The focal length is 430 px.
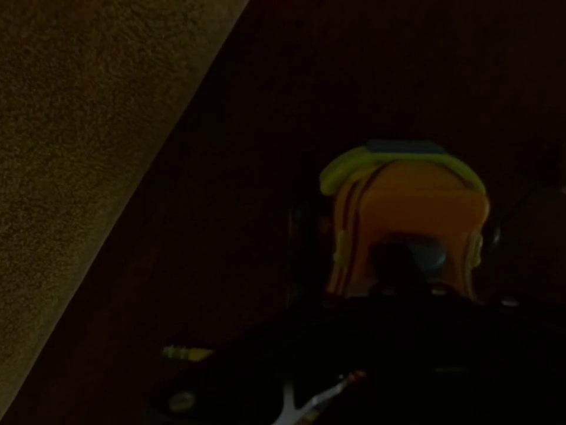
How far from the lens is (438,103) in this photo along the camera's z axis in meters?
0.201

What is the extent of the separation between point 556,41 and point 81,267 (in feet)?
0.842

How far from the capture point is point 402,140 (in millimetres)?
207

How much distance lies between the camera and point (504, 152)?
20.8 cm

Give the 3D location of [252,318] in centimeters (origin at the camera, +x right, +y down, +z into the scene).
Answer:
(-1.7, 6.0, 24.5)

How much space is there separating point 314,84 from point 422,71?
5.0 cm

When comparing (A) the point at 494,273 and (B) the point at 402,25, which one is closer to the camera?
(B) the point at 402,25

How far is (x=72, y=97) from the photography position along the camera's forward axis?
0.649 feet

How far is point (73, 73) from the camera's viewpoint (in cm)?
19.4

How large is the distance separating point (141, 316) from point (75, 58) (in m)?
0.136

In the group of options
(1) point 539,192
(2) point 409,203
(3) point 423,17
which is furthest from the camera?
(1) point 539,192

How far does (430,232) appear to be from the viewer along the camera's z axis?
6.51 inches

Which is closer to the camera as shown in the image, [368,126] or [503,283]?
[368,126]

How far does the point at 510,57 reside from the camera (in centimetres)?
19.3

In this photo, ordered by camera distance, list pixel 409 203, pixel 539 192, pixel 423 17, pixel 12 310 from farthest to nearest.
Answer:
pixel 12 310, pixel 539 192, pixel 423 17, pixel 409 203

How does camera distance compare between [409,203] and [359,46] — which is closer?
[409,203]

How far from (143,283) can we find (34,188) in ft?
0.230

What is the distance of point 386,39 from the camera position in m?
0.193

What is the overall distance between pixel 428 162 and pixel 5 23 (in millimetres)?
183

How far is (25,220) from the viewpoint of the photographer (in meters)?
0.220

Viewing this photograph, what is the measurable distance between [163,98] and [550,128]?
0.184m

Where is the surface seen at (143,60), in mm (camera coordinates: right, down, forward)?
(-59, -64, 189)

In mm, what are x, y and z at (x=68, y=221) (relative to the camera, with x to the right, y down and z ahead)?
(-105, 4, 221)
